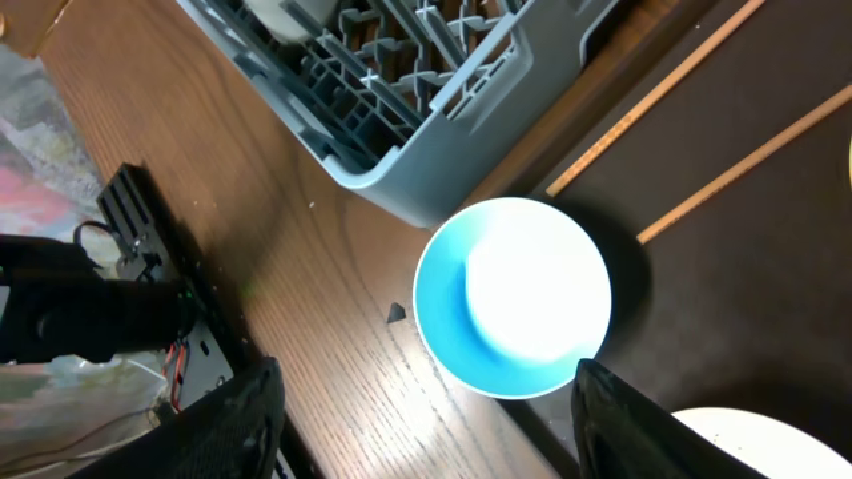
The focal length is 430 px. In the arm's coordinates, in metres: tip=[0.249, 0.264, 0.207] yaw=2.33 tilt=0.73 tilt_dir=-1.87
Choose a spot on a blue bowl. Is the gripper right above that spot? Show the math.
Blue bowl: at (515, 224)
Going straight down, the gripper lands at: (549, 347)
Offset right in the image ≈ -0.016 m
Offset up in the image ≈ 0.079 m
Image right, in the arm's axes = (cos(yaw), sin(yaw)) = (cos(2.33), sin(2.33)) = (-0.688, 0.725)
Image up, in the arm's axes = (-sin(yaw), cos(yaw)) = (-0.725, -0.688)
Move = offset right × image right + offset up × image up = -0.016 × (-0.688, 0.725) + 0.079 × (-0.725, -0.688) = (-0.046, -0.066) m
New position = tip + move = (0.249, 0.264) + (-0.046, -0.066) = (0.203, 0.198) m
Distance to move = √((-0.046)² + (-0.066)²) = 0.080 m
Lined up (within 0.02 m)? 0.080 ≥ 0.02, so no
